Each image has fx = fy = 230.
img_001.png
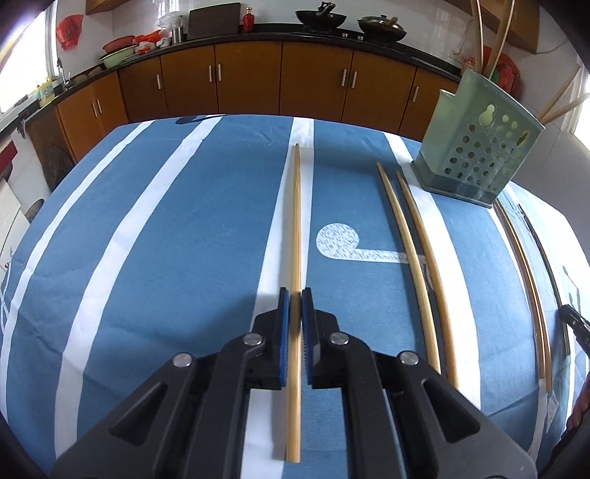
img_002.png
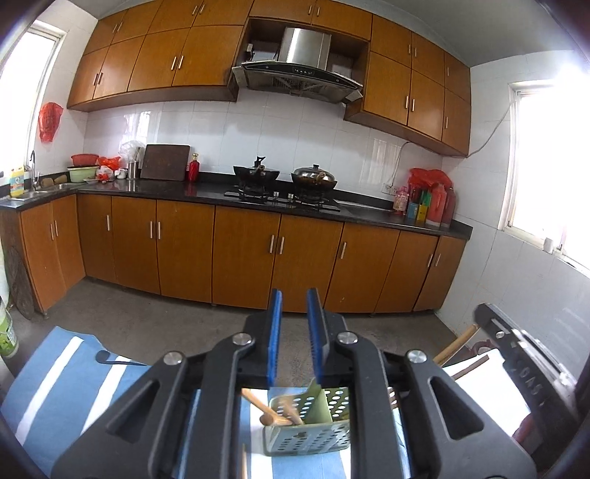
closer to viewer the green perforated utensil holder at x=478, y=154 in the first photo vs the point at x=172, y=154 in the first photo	green perforated utensil holder at x=478, y=154 in the first photo
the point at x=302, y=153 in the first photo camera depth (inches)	9.0
